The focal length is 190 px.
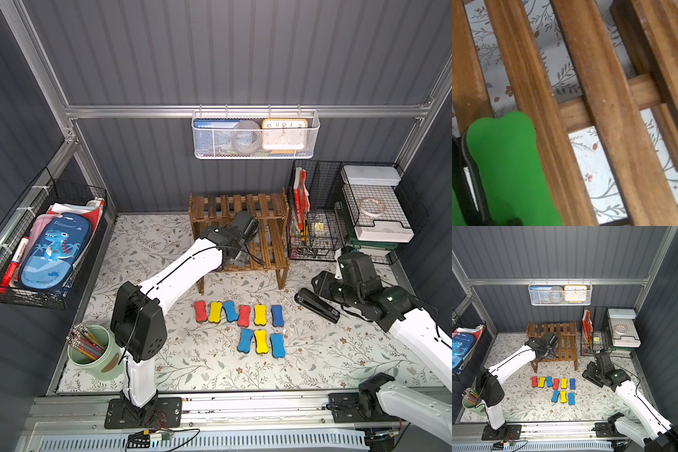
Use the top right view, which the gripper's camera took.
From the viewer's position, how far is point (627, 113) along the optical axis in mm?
128

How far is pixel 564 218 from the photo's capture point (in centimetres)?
11.6

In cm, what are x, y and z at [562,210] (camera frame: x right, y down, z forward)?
(-0.2, 5.2, 11.6)

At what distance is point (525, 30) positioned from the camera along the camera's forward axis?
0.124m

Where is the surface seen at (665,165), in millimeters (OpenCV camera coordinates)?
(111, 59, 283)

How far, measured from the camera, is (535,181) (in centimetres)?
10.2

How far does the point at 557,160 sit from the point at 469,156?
0.168ft

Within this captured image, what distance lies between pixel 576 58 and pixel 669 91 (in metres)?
0.053

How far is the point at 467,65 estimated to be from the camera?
116mm

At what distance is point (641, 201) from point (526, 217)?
63 mm

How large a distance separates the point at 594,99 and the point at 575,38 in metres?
0.037

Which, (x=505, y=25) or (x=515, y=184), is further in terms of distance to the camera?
(x=505, y=25)

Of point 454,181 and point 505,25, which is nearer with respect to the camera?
point 454,181

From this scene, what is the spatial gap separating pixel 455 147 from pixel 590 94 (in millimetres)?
83

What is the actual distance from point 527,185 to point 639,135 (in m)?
0.068

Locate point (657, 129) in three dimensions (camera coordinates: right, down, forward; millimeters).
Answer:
(103, 19, 286)

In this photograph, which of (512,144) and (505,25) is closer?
(512,144)

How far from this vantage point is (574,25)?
129mm

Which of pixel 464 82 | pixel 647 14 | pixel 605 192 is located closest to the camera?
pixel 464 82

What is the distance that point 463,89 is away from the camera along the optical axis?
113 millimetres

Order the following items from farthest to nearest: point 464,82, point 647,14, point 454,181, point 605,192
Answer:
1. point 605,192
2. point 647,14
3. point 464,82
4. point 454,181

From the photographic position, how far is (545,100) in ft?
0.397

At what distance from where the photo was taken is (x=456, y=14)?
119mm
